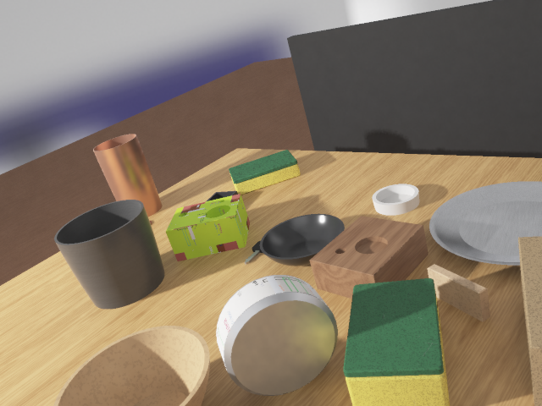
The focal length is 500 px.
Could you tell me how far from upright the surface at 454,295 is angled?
About 0°
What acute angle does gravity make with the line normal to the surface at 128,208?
About 89°
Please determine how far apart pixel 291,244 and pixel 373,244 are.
About 11.6 centimeters
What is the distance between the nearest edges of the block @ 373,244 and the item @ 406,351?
About 2.0 centimeters
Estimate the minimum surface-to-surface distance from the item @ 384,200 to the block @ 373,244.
About 5.9 centimeters
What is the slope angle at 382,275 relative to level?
About 90°
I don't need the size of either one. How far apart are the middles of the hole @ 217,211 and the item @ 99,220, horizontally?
About 12.8 centimeters
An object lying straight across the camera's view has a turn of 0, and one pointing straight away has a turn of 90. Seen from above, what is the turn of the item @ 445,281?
About 61°
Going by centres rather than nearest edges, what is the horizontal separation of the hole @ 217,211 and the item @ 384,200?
About 20.9 centimeters
